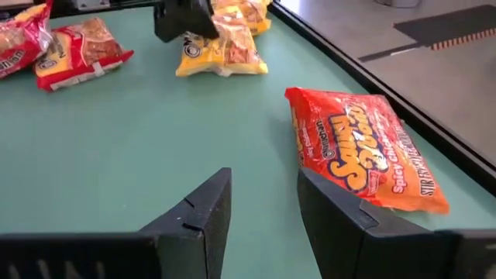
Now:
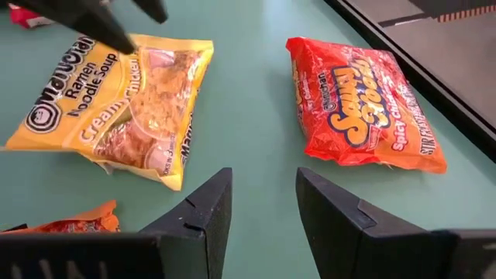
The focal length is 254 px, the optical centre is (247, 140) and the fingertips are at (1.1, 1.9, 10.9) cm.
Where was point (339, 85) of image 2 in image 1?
[336, 133]
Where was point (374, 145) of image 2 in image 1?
[375, 189]
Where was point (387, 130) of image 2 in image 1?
[385, 174]
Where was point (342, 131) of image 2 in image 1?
[342, 178]
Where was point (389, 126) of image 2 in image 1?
[387, 170]
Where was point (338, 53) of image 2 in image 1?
[333, 101]
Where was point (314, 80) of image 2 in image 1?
[312, 128]
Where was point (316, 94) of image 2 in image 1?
[315, 141]
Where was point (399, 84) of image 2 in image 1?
[394, 127]
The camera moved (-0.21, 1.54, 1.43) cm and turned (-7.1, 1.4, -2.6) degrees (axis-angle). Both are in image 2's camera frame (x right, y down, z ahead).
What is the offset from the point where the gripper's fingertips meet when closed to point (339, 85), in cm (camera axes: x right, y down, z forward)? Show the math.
Match in image 1: (336, 133)
Lens distortion: small
Corrected for the turn = (336, 133) rotated by (7.1, -1.4, 2.6) degrees = (331, 105)
Shift in y = 105 − 85 = 20 px
Pixels from centre = 105 − 140 = -35 px
Depth = (focal length × move down − pixels from centre × move ahead) ÷ shift = (254 × 1.54 − (-35) × 1.43) ÷ 20 = (391.16 − (-50.05)) ÷ 20 = 441.21 ÷ 20 = 22.1 cm
Right of the camera = (x − centre x) × depth ÷ focal length = (339 − 247) × 22.1 ÷ 254 = 8.0 cm
Down from the camera = (y − centre y) × depth ÷ focal length = (85 − 140) × 22.1 ÷ 254 = -4.8 cm
From the fingertips = (right, down, depth) − fingertips = (8.0, -4.8, 22.1) − (1.1, 1.9, 10.9) = (6.9, -6.7, 11.2) cm
Is that point where the fingertips would close? no
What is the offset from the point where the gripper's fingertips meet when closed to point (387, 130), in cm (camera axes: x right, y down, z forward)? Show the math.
Match in image 1: (385, 174)
Lens distortion: small
Corrected for the turn = (385, 174) rotated by (7.1, -1.4, 2.6) degrees = (375, 148)
Shift in y = 148 − 130 = 18 px
Pixels from centre = 148 − 140 = 8 px
Depth = (focal length × move down − pixels from centre × move ahead) ÷ shift = (254 × 1.54 − 8 × 1.43) ÷ 18 = (391.16 − 11.44) ÷ 18 = 379.72 ÷ 18 = 21.1 cm
Right of the camera = (x − centre x) × depth ÷ focal length = (387 − 247) × 21.1 ÷ 254 = 11.6 cm
Down from the camera = (y − centre y) × depth ÷ focal length = (130 − 140) × 21.1 ÷ 254 = -0.8 cm
From the fingertips = (right, down, depth) − fingertips = (11.6, -0.8, 21.1) − (1.1, 1.9, 10.9) = (10.5, -2.7, 10.2) cm
Is that point where the fingertips would close? no
